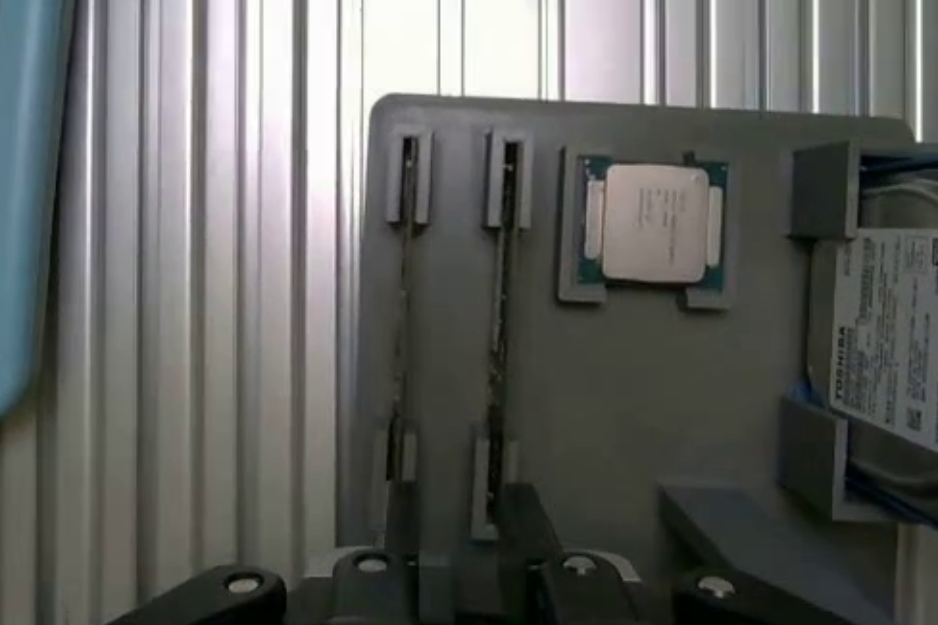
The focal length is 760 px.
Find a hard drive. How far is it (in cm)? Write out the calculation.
Pixel: (912, 312)
Opposite edges: (912, 160), (912, 516)
Size in pixels = 516 - 160 = 356 px
Real size ≈ 10.8 cm
Distance = focal length × real size / size in pixels = 760 × 10.8 / 356 = 23.1 cm
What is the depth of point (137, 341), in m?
0.30
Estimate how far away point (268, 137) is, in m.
0.30
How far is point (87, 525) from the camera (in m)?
0.29
